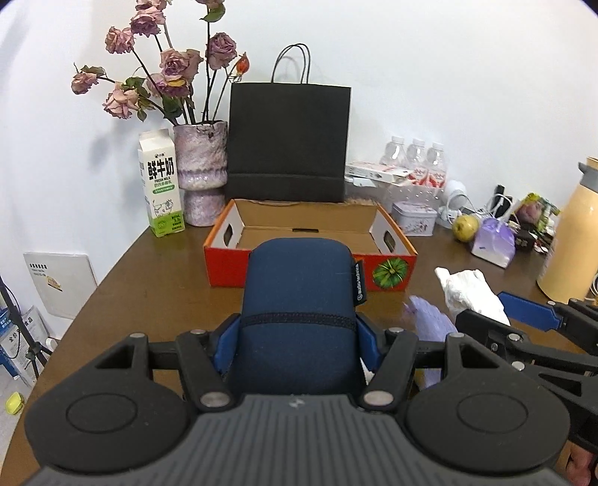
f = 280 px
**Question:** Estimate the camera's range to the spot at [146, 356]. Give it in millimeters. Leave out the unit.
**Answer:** 77

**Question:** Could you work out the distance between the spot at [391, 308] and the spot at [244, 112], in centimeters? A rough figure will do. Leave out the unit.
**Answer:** 46

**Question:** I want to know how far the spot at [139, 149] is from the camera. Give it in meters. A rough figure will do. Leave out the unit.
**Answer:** 0.49

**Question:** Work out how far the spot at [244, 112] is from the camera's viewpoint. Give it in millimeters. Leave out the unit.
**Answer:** 515

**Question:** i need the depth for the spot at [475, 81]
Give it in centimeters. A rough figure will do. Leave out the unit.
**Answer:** 57

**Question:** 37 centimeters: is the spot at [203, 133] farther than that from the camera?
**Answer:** yes

